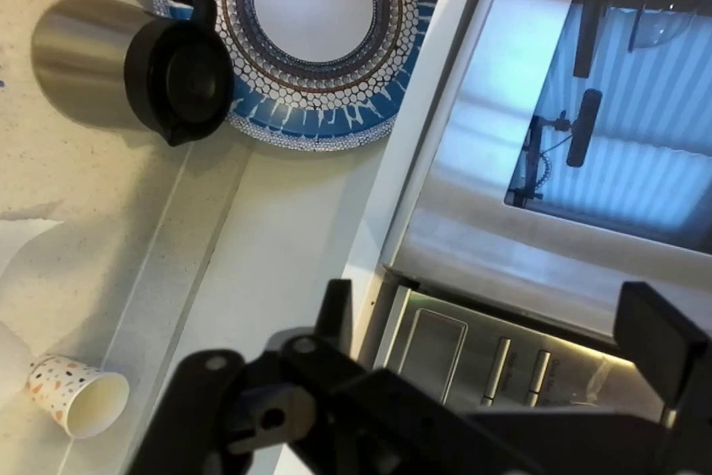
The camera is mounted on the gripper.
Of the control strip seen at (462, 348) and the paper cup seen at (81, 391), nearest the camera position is the control strip.
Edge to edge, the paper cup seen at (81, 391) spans 3.2 inches.
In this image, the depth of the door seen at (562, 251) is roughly 9.2 inches.
